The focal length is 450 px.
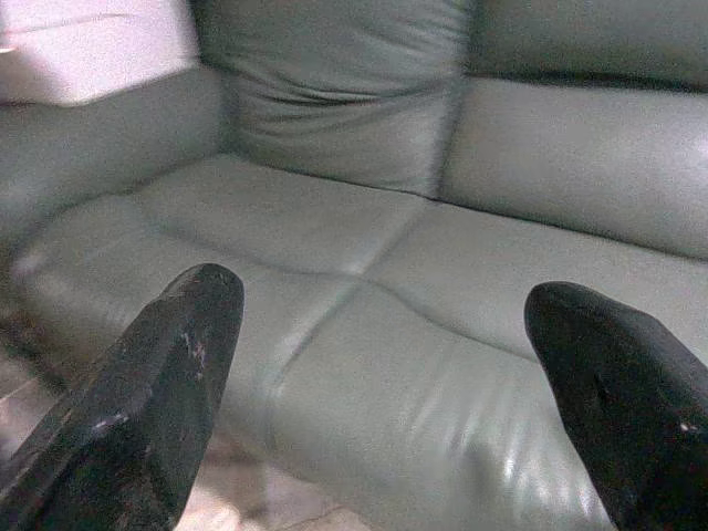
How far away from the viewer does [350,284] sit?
2.213 ft

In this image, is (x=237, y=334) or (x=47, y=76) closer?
(x=237, y=334)

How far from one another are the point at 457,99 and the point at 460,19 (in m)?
0.140

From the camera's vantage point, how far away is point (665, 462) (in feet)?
0.197

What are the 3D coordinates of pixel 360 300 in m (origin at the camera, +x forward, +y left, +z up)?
(0.648, -0.003, -0.051)

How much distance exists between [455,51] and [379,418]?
696mm

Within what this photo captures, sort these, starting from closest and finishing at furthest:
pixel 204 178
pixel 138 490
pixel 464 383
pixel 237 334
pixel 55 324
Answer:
pixel 138 490 → pixel 237 334 → pixel 464 383 → pixel 55 324 → pixel 204 178

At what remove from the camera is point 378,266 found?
71.2cm

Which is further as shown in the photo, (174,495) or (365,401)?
(365,401)

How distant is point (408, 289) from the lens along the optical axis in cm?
66.0

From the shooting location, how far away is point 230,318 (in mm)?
89

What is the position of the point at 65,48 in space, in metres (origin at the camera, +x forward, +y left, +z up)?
(0.828, 0.540, 0.400)

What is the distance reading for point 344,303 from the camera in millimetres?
644

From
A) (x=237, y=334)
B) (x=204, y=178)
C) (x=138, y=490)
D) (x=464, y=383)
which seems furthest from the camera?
(x=204, y=178)

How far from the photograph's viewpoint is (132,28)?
2.947 feet

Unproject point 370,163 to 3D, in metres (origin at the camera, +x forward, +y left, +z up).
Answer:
(0.925, -0.024, 0.208)

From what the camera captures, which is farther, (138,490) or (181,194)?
(181,194)

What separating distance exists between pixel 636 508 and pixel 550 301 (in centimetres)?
4.0

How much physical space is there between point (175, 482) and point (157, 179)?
3.229 feet

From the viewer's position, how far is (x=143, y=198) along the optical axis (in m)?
0.889

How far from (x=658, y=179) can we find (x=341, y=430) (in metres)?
0.639

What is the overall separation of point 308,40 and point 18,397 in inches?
35.59

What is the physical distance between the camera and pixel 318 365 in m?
0.562
